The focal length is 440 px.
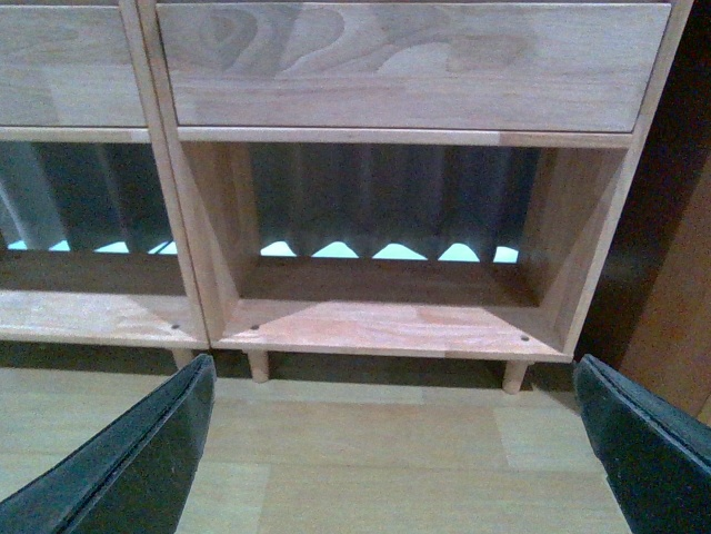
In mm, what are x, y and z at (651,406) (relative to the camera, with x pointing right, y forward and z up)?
(54, 80, -25)

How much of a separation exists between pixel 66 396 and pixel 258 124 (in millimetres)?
593

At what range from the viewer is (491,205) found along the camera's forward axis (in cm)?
85.8

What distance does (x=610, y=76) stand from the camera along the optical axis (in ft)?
1.537

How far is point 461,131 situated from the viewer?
50.2cm

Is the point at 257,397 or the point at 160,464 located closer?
the point at 160,464

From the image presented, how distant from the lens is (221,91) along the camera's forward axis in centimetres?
50.2

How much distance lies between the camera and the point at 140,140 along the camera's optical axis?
53.3 centimetres

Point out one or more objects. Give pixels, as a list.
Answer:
- darker wooden panel (678, 278)

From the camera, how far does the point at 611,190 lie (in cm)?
53.3

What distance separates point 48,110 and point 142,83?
12.5 cm

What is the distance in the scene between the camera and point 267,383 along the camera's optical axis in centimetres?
79.7

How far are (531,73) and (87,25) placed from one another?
0.481 m

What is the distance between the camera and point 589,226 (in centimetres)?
60.2

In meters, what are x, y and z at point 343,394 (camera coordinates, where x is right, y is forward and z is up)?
(-0.020, 0.780, -0.215)

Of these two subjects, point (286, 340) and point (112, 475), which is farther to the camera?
point (286, 340)

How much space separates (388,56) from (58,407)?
29.67 inches
